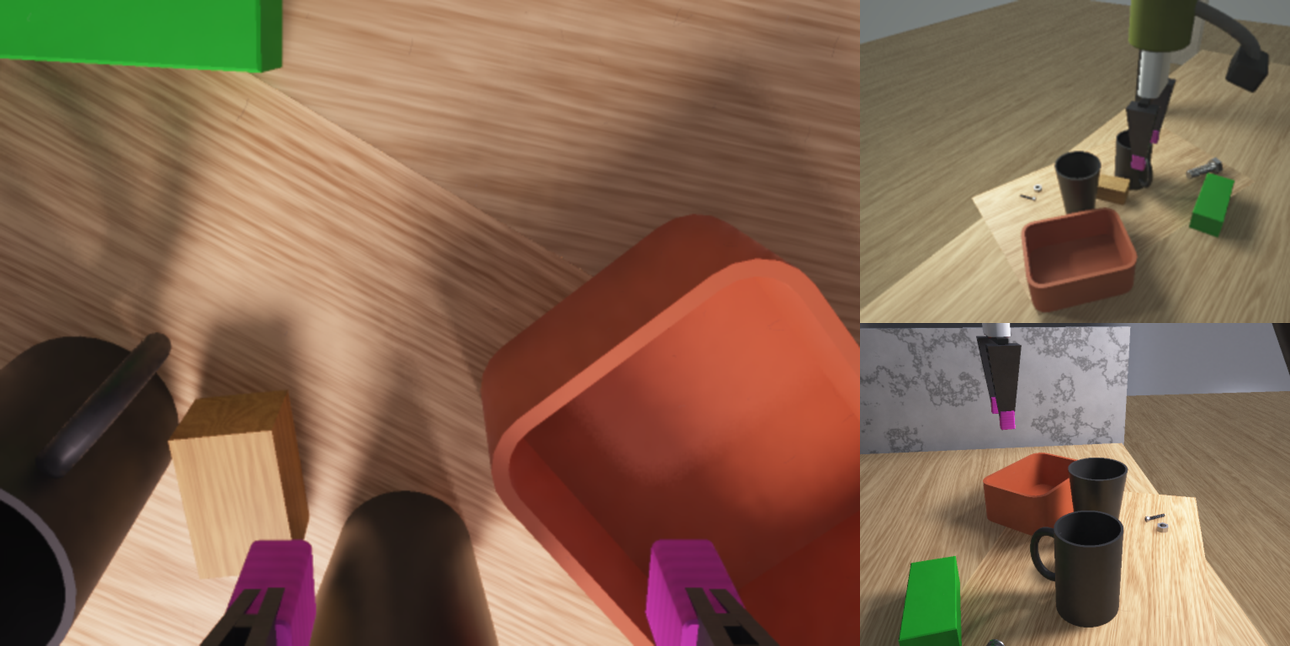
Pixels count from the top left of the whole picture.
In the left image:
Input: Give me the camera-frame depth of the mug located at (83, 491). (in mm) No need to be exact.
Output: Approx. 257 mm
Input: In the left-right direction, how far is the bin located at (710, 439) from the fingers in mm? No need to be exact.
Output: Right: 101 mm
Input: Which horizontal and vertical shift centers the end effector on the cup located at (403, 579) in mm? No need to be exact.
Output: Left: 22 mm, down: 85 mm
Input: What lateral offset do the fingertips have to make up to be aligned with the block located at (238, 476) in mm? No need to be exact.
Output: Left: 84 mm
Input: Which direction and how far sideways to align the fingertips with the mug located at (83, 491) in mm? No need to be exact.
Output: Left: 118 mm
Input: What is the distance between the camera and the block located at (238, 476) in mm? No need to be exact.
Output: Approx. 308 mm
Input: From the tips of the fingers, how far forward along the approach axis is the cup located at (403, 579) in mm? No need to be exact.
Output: Approx. 115 mm
